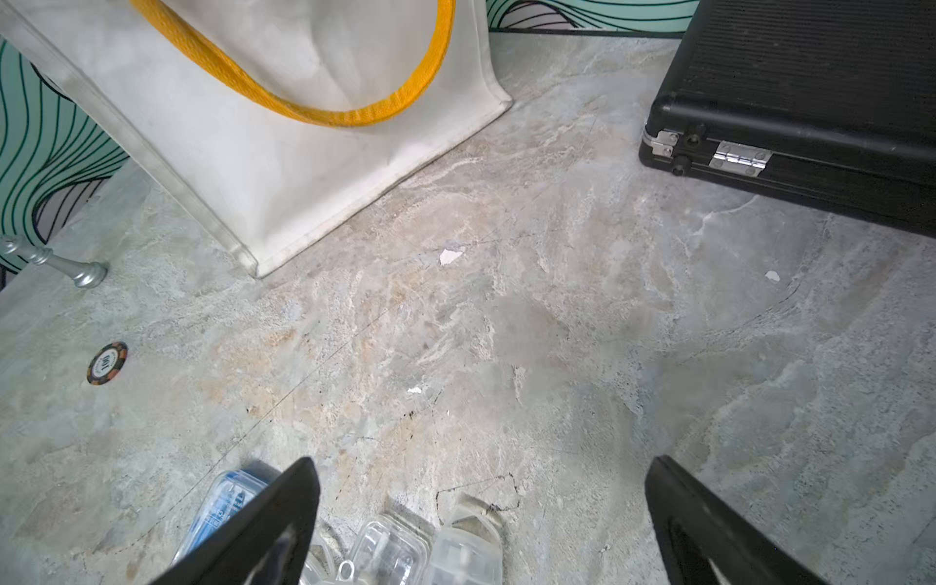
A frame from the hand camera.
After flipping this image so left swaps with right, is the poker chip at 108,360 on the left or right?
right
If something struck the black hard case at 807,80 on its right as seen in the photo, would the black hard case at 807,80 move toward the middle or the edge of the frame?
the middle
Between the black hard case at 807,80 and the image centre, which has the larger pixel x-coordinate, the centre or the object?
the object
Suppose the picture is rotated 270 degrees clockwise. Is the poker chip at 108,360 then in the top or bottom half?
bottom
